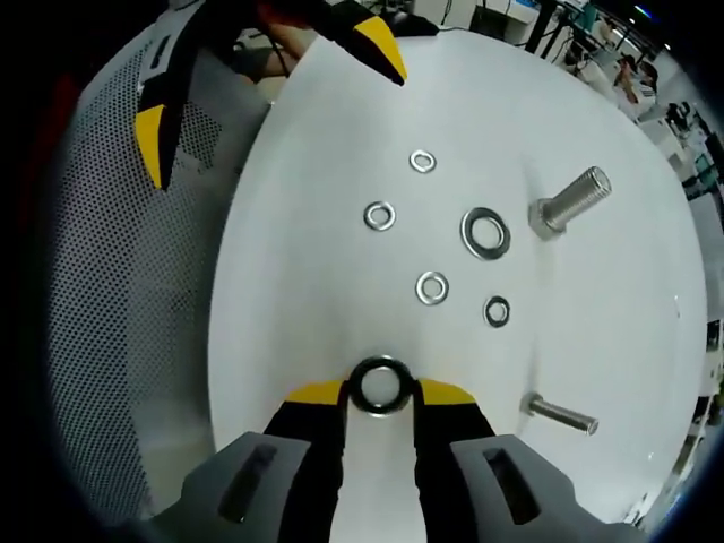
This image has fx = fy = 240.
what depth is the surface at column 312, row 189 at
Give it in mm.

The surface at column 312, row 189 sits about 151 mm away.

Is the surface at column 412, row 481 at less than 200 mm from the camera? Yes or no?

yes

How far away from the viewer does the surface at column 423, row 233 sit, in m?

I'd say 0.143 m.

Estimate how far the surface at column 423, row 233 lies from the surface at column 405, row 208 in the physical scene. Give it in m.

roughly 0.020 m

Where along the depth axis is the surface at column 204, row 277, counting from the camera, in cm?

I'd say 15.4 cm.

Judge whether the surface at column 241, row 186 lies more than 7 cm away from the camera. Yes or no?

yes

